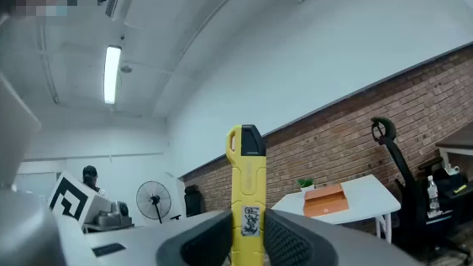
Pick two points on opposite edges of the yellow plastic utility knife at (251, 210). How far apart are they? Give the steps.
Actual span ≈ 2.9 cm
Endpoints: (232, 210), (265, 210)
Apparent span = 265 - 232 = 33 px
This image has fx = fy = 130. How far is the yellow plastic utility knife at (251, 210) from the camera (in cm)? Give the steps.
Distance from the camera = focal length × actual span / apparent span = 130 × 2.9 / 33 = 11.4 cm
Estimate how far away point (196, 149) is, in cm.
230.4
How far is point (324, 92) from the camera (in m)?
1.007
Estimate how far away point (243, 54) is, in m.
1.573
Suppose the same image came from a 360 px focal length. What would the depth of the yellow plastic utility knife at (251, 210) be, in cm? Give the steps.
Distance from the camera = focal length × actual span / apparent span = 360 × 2.9 / 33 = 31.6 cm
